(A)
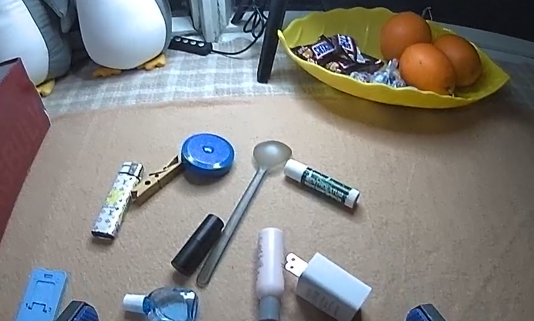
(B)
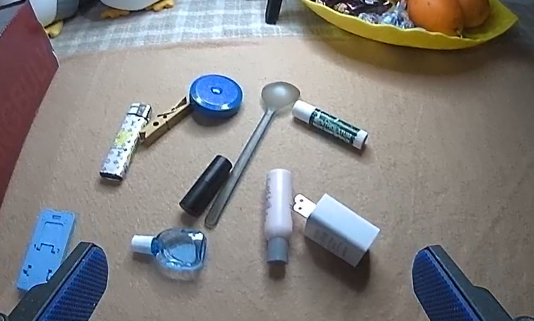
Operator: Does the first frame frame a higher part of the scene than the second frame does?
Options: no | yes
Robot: yes
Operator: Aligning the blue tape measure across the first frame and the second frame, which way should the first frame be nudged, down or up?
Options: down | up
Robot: up
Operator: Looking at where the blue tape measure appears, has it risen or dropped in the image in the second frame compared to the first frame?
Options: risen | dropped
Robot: risen
